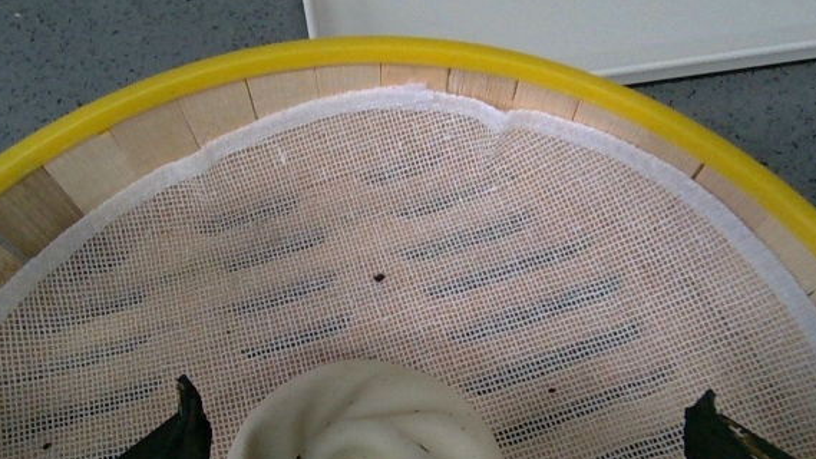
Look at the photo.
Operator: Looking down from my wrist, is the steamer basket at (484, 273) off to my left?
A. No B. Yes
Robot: A.
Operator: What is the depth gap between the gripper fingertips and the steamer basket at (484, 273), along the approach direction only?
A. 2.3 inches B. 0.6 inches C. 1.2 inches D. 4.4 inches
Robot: A.
